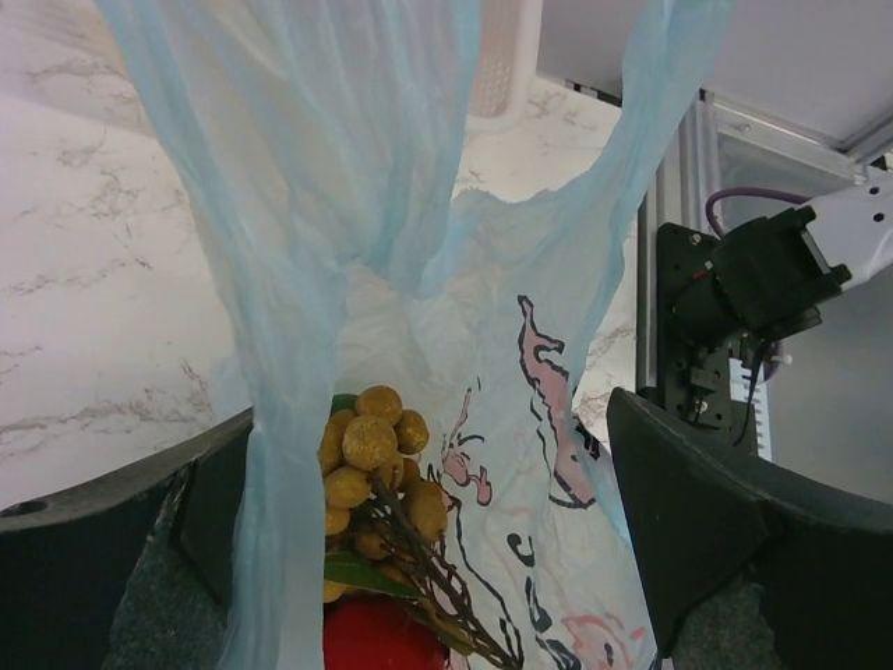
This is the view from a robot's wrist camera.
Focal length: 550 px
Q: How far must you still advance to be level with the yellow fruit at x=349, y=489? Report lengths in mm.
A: approximately 38 millimeters
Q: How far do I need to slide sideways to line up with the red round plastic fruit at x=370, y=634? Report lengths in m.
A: 0.04 meters left
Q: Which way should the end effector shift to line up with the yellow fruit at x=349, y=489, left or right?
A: left
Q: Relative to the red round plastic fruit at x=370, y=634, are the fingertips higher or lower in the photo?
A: higher
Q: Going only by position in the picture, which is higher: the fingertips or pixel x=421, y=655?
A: the fingertips
